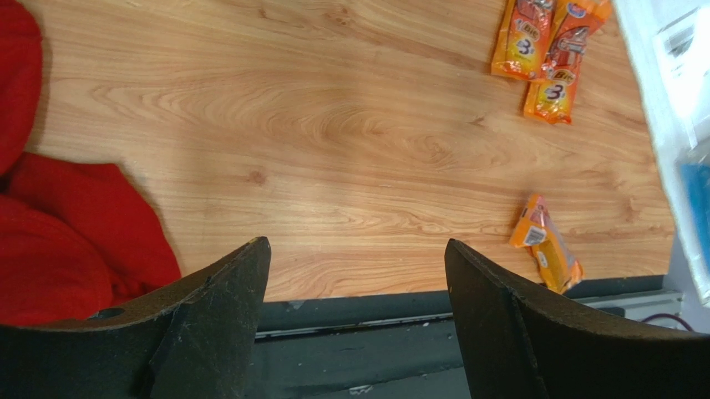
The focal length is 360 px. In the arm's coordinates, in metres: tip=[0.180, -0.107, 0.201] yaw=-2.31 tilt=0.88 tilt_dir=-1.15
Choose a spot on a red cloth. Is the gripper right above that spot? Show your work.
Red cloth: pixel (87, 256)
Where the gripper would land: (265, 205)
Error right in the picture ≈ -0.126 m
Error up in the picture ≈ -0.025 m
Picture right, in the arm's axes = (cos(yaw), sin(yaw)) = (cos(-2.31), sin(-2.31)) = (-0.674, -0.739)
Picture up, in the arm's axes = (-sin(yaw), cos(yaw)) = (0.739, -0.674)
Move = error right · picture right + error up · picture up = -0.126 · (-0.674, -0.739) + (-0.025) · (0.739, -0.674) = (0.066, 0.110) m
Goal = tip + move = (0.180, -0.107) + (0.066, 0.110) = (0.246, 0.003) m
Length of the move = √(0.066² + 0.110²) = 0.128 m
Lined up (within 0.02 m)? 0.128 ≥ 0.02, so no
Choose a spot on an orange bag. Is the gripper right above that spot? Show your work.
Orange bag: pixel (523, 35)
Where the gripper would land: (265, 205)
Error right in the picture ≈ 0.293 m
Error up in the picture ≈ 0.190 m
Picture right, in the arm's axes = (cos(yaw), sin(yaw)) = (cos(-2.31), sin(-2.31)) = (-0.674, -0.739)
Picture up, in the arm's axes = (-sin(yaw), cos(yaw)) = (0.739, -0.674)
Move = error right · picture right + error up · picture up = 0.293 · (-0.674, -0.739) + 0.190 · (0.739, -0.674) = (-0.057, -0.345) m
Goal = tip + move = (0.180, -0.107) + (-0.057, -0.345) = (0.123, -0.452) m
Length of the move = √((-0.057)² + (-0.345)²) = 0.350 m
Lined up (within 0.02 m)? 0.350 ≥ 0.02, so no
